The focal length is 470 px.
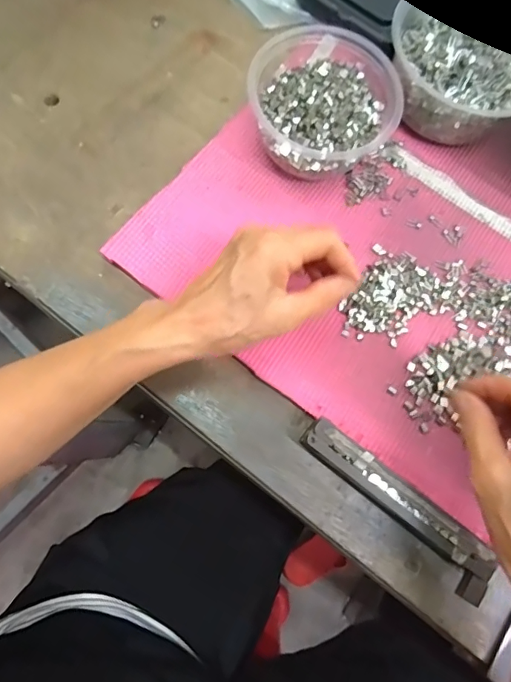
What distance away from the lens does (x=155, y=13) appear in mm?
441

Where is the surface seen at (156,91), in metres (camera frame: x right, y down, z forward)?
(-0.089, -0.223, 0.420)

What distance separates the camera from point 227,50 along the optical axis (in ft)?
1.446

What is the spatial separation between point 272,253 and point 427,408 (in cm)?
17.3

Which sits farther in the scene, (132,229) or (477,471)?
(132,229)

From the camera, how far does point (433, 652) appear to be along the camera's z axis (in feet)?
1.535

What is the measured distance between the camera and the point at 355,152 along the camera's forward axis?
35.6 cm

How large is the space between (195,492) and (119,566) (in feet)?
0.382

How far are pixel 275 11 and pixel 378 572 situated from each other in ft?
1.610

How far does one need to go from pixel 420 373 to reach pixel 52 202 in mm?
322

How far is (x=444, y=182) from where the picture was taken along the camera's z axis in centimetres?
40.8

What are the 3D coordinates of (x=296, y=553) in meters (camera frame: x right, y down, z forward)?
(0.085, 0.438, 0.966)

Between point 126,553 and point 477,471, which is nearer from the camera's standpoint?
point 477,471

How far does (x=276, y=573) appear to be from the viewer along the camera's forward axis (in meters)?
0.569

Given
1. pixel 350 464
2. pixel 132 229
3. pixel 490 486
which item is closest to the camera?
pixel 490 486

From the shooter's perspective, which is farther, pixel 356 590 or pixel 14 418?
pixel 356 590

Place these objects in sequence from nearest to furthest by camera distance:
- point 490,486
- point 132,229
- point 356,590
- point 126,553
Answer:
point 490,486 < point 132,229 < point 126,553 < point 356,590

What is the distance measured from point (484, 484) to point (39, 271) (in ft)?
1.130

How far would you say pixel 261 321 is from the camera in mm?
290

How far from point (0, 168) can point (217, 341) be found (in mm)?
253

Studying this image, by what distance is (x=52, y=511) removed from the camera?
949mm

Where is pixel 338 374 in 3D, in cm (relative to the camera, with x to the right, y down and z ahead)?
(6.3, 2.6, 35.7)

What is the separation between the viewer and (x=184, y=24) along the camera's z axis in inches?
17.49
